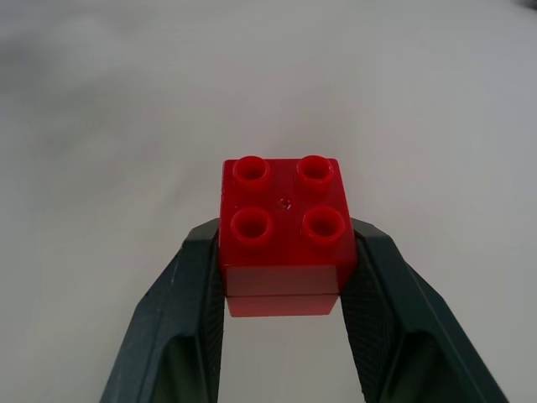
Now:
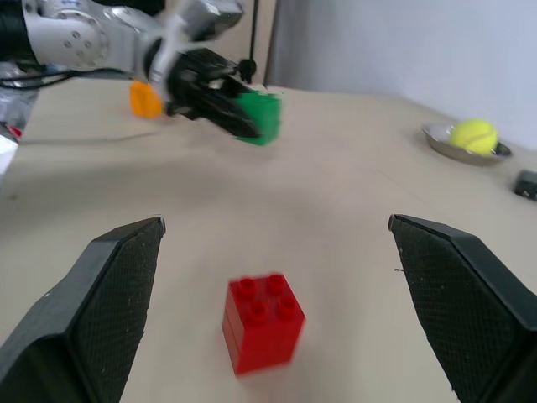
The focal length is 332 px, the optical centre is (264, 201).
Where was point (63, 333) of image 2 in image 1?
on the gripper
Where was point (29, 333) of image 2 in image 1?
on the gripper
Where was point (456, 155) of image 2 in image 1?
out of view
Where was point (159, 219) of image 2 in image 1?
on the gripper
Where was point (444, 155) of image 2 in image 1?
out of view
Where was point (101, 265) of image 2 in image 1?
on the gripper
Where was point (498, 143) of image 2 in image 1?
out of view
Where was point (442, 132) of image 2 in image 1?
out of view
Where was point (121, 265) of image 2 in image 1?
on the gripper
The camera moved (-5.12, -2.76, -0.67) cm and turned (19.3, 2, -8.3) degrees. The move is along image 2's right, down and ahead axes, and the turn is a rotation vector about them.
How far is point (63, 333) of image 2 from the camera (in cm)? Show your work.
Match in image 1: it moves with the camera, so can't triangulate
Depth ~ 5.4 cm
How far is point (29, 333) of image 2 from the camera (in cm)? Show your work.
Match in image 1: it moves with the camera, so can't triangulate
Depth ~ 5.5 cm
